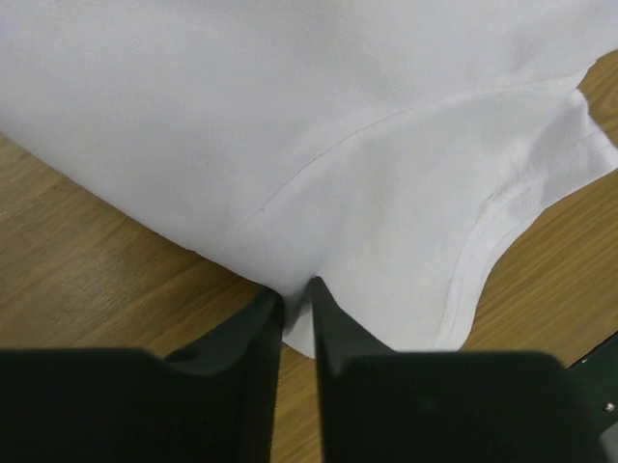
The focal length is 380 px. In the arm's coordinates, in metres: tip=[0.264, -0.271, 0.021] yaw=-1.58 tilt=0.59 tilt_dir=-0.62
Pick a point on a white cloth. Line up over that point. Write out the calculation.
White cloth: at (370, 145)
Spot straight below the gripper: (293, 281)
Offset right in the picture ~ 0.032 m
Offset up in the picture ~ 0.051 m
Picture right, in the arm's axes = (cos(yaw), sin(yaw)) = (cos(-1.58), sin(-1.58)) = (-0.009, -1.000)
Picture up, in the arm's axes = (-sin(yaw), cos(yaw)) = (1.000, -0.009)
Move = offset right * picture right + offset up * picture up = 0.032 * (-0.009, -1.000) + 0.051 * (1.000, -0.009) = (0.051, -0.032) m
Goal = tip + move = (0.264, -0.271) + (0.051, -0.032) = (0.315, -0.303) m
Distance to move = sqrt(0.051**2 + (-0.032)**2) = 0.060 m
Lined up before moving (within 0.02 m)? 0.060 >= 0.02, so no
